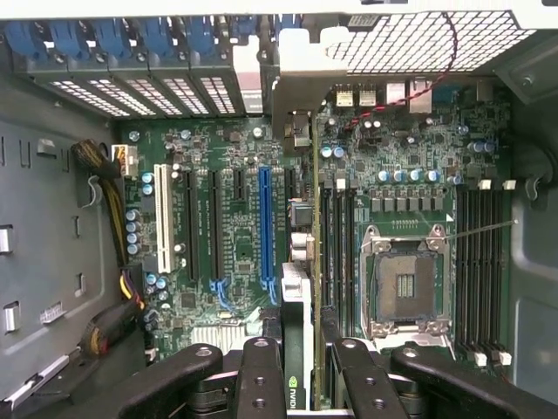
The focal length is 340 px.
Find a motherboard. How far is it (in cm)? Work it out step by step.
Position in the image: (220, 201)
Edge pixels: (127, 232), (506, 220)
Span in pixels = √((506 − 127)² + (232 − 220)²) = 379 px
Physical span ≈ 31.4 cm
Distance from the camera = focal length × physical span ÷ span in pixels = 340 × 31.4 ÷ 379 = 28.2 cm
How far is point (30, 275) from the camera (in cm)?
17.9
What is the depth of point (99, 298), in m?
0.249
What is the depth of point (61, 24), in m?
0.152
